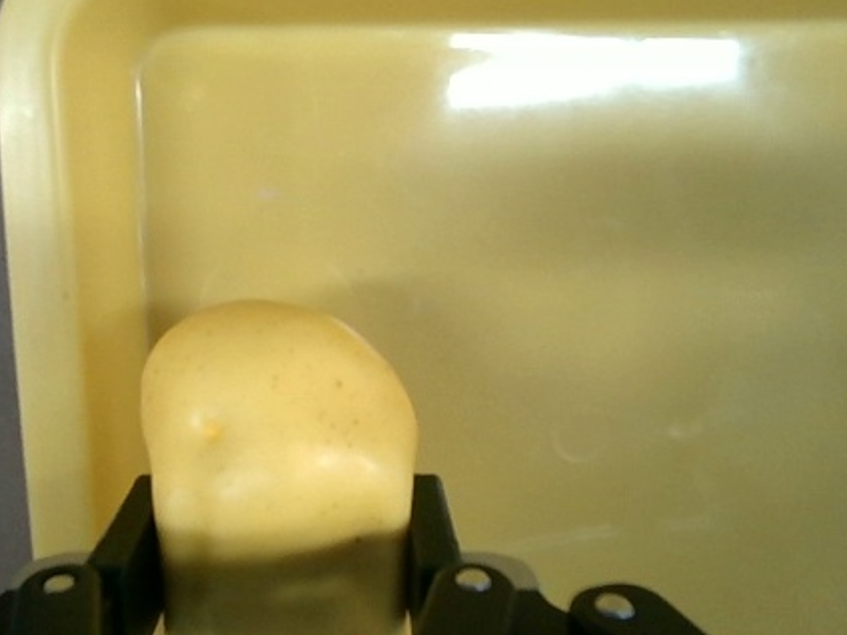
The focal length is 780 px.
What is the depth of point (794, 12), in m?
0.20
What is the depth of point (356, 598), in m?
0.14
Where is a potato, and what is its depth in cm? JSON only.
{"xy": [278, 460], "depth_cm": 13.2}
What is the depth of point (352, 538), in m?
0.13
